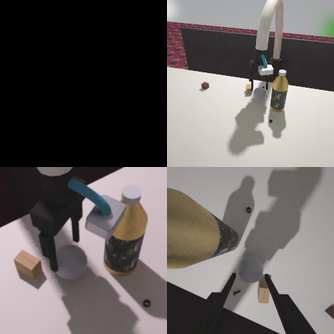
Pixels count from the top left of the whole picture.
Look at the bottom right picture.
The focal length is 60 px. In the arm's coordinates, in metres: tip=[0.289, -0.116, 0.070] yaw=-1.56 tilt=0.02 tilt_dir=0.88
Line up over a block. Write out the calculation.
Block: pixel (263, 292)
Spot straight below the gripper: (250, 267)
Error right in the image ≈ 0.035 m
Error up in the image ≈ -0.053 m
Image right, in the arm's axes = (cos(yaw), sin(yaw)) = (cos(-1.56), sin(-1.56)) = (0.011, -1.000)
Image up, in the arm's axes = (-sin(yaw), cos(yaw)) = (1.000, 0.011)
Move = error right × image right + error up × image up = 0.035 × (0.011, -1.000) + (-0.053) × (1.000, 0.011) = (-0.053, -0.036) m
Goal = tip + move = (0.289, -0.116) + (-0.053, -0.036) = (0.236, -0.152) m
Length of the move = √((-0.053)² + (-0.036)²) = 0.064 m
Lined up already (within 0.02 m)? 0.064 ≥ 0.02, so no
